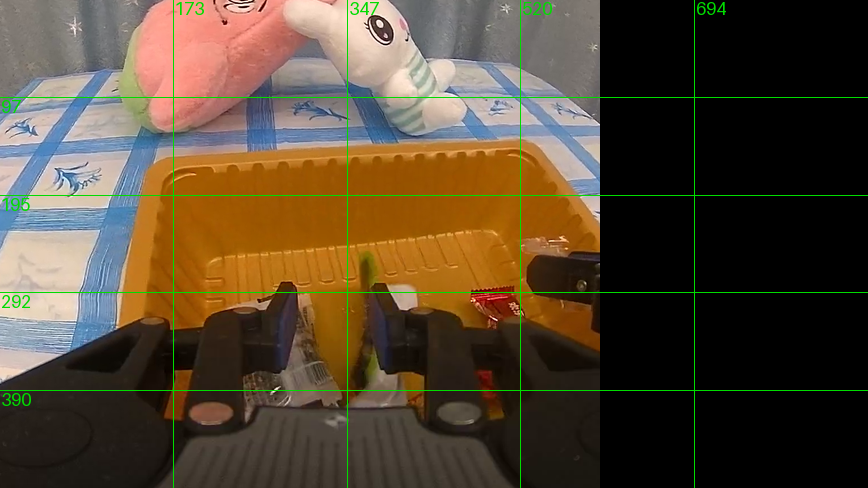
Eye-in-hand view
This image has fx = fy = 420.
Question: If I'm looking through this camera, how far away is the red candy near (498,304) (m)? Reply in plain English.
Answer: 0.24 m.

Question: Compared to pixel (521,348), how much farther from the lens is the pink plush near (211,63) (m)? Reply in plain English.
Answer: 0.24 m.

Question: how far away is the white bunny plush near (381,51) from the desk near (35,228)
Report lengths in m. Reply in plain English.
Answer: It's about 0.32 m.

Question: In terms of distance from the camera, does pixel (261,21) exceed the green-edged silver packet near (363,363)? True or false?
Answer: true

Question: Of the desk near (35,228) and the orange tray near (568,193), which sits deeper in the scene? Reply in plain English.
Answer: My answer is the desk.

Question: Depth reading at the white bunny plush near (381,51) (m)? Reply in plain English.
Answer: 0.32 m.

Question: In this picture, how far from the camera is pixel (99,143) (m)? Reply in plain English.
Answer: Close to 0.38 m.

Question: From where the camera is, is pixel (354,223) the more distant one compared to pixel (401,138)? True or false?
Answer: false

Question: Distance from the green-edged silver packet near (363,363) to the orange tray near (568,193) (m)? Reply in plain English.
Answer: About 0.17 m apart.

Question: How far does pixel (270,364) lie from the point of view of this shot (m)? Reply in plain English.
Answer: Pixel (270,364) sits about 0.10 m away.

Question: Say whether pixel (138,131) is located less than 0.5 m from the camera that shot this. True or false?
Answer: true

